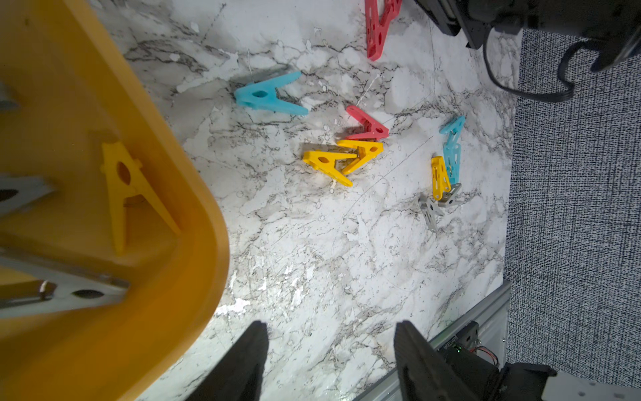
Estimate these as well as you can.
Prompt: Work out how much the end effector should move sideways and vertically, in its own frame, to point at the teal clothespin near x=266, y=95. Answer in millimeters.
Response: 42 millimeters to the left, 81 millimeters up.

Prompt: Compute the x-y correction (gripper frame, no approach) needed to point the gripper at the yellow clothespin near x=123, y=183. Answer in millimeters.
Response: 105 millimeters to the left, 44 millimeters up.

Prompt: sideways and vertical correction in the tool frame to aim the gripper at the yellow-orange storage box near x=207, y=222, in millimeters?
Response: 52 millimeters to the left, 37 millimeters up.

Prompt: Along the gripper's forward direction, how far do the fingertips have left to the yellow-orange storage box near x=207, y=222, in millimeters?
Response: ~22 millimeters.

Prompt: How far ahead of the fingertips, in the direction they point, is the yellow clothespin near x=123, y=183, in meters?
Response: ~0.046 meters.

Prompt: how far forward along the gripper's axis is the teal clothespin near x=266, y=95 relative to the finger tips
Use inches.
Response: ~4.4 inches.

